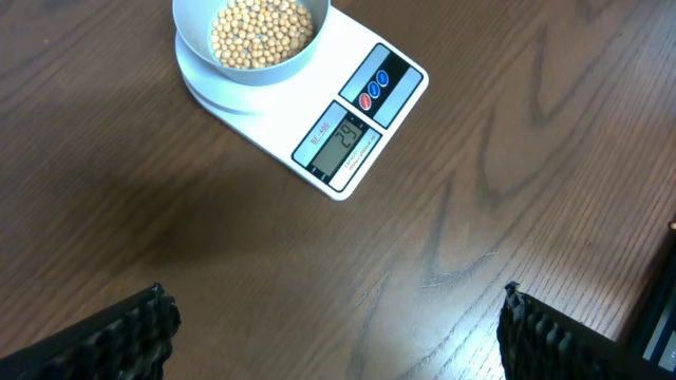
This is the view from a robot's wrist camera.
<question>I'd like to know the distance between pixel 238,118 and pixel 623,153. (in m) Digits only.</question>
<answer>0.37</answer>
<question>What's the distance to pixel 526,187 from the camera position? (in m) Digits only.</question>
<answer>0.32</answer>
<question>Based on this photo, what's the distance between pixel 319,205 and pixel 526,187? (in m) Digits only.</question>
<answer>0.20</answer>
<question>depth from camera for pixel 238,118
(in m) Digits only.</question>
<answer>0.30</answer>
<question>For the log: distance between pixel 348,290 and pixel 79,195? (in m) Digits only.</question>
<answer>0.26</answer>
